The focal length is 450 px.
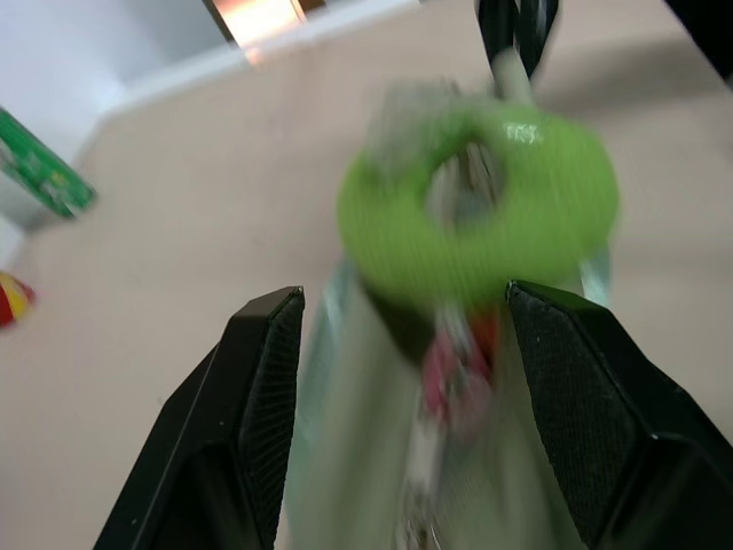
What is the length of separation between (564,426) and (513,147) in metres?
0.07

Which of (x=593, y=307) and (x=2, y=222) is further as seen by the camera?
(x=2, y=222)

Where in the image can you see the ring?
(481, 211)

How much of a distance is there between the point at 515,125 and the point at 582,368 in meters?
0.06

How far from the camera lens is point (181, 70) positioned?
29.78 inches

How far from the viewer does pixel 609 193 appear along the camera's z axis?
0.344ft

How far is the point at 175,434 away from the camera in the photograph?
6.0cm

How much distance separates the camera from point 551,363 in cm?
8.0

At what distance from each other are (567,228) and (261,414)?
77 millimetres

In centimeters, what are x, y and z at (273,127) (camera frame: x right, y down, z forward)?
(-10.6, -17.2, 51.7)

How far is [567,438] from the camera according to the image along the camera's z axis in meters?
0.07

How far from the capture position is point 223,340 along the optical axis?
0.07 metres

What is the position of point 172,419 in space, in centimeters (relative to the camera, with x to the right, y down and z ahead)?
(-2.7, 2.0, 6.2)

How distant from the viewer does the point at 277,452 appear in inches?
2.89

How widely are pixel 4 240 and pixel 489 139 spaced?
2.151 ft

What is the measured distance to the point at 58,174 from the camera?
0.53 meters

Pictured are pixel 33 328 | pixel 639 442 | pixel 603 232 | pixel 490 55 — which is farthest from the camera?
pixel 33 328

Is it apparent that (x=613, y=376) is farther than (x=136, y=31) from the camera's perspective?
No
